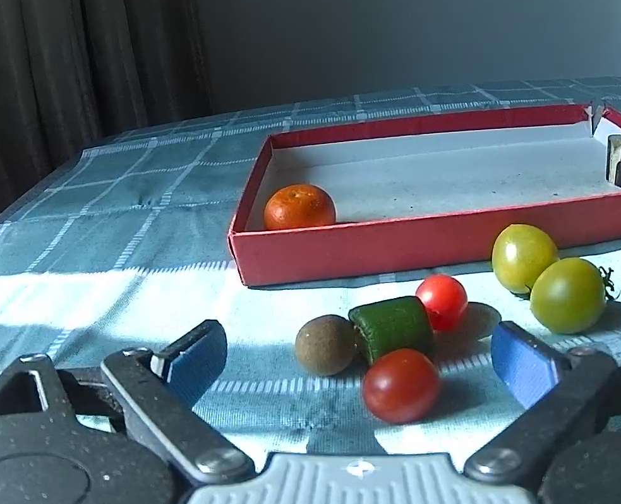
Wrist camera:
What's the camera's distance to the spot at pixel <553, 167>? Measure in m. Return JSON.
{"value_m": 0.345}

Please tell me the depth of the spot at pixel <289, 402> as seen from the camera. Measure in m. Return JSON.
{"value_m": 0.184}

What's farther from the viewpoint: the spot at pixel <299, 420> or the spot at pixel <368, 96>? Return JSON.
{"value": "spot at pixel <368, 96>"}

